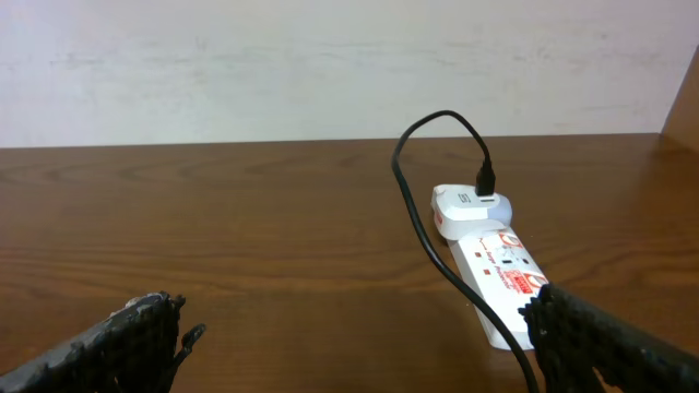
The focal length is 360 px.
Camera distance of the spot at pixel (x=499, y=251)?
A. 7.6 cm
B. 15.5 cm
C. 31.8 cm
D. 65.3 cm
C. 31.8 cm
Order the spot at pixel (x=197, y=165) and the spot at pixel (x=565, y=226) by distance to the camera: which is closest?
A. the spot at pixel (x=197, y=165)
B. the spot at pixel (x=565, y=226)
B. the spot at pixel (x=565, y=226)
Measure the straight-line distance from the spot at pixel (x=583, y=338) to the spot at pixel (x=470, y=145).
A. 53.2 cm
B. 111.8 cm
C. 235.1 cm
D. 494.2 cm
A. 53.2 cm
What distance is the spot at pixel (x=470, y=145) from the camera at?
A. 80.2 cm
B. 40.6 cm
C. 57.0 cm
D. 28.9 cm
C. 57.0 cm
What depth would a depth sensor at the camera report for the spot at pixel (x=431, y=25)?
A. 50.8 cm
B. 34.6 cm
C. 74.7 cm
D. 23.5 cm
A. 50.8 cm
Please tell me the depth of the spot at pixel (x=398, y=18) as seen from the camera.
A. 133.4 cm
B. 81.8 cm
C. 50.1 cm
C. 50.1 cm
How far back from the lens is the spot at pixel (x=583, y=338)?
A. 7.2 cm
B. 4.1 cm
A. 7.2 cm
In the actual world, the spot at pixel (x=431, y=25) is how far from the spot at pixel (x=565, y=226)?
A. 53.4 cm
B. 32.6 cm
B. 32.6 cm
